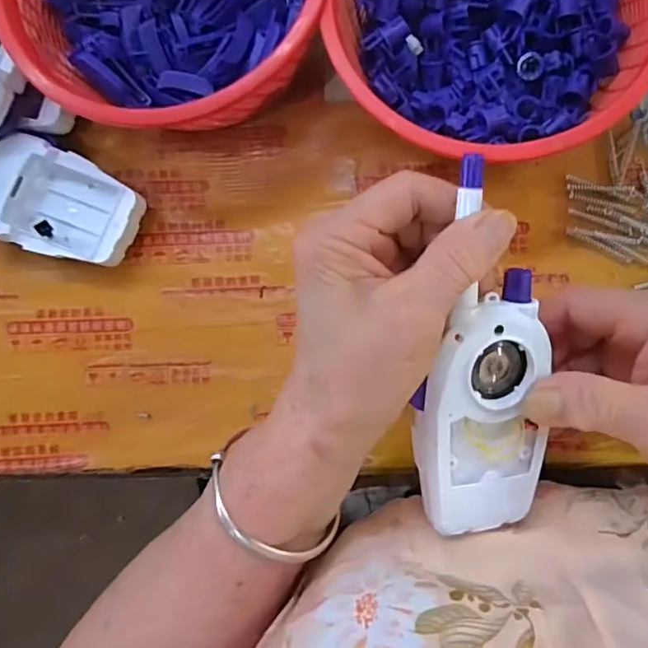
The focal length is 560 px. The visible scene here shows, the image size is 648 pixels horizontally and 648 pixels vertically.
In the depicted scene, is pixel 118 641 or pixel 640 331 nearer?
pixel 640 331

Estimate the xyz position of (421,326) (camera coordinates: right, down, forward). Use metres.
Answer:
(0.037, 0.000, 0.205)

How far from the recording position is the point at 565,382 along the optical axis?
0.742ft

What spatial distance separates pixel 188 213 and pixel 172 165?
1.37 inches

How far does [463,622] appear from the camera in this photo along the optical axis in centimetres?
20.4

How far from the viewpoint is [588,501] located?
27.1 cm

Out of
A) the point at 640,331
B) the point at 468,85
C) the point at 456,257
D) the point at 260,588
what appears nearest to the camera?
the point at 456,257

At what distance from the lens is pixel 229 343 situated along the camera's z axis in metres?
0.364

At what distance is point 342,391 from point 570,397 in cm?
9.6

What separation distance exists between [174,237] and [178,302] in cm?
4.3

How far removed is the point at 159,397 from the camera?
1.207ft

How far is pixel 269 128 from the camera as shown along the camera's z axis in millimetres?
370

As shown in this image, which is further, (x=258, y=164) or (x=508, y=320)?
(x=258, y=164)

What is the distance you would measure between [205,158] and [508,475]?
268 millimetres

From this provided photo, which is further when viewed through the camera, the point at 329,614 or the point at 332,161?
the point at 332,161

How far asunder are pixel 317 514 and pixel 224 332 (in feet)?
0.482

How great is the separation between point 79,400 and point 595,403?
304mm

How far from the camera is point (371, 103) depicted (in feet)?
0.913

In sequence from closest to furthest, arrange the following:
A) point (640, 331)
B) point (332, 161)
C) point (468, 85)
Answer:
point (640, 331) → point (468, 85) → point (332, 161)

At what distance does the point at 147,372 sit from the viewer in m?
0.370

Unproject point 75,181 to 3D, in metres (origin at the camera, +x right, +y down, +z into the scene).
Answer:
(-0.151, -0.090, 0.372)

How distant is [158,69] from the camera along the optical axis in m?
0.346

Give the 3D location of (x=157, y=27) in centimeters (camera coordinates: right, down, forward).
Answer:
(-9.5, -17.6, 34.2)
